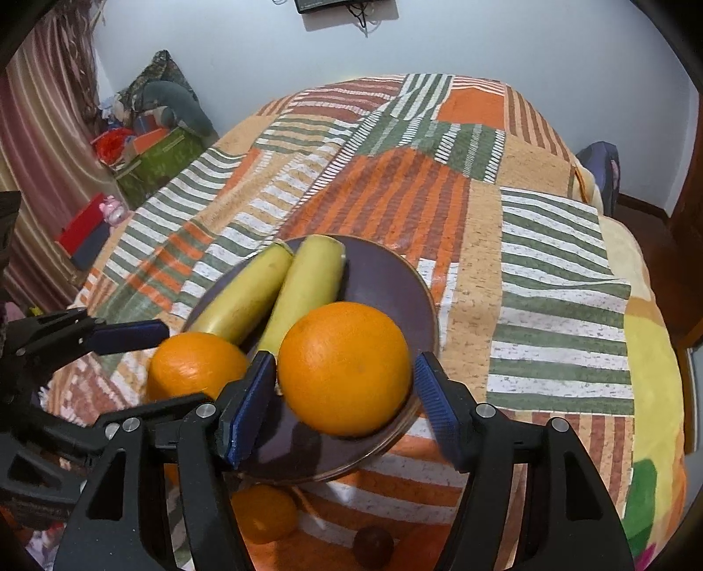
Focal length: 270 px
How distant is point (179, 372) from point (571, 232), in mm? 323 mm
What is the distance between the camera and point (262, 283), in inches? 7.5 in
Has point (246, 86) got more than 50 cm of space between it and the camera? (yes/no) Yes
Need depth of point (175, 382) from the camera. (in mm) 107 mm
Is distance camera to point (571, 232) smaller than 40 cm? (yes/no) Yes
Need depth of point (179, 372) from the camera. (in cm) 10.9 cm
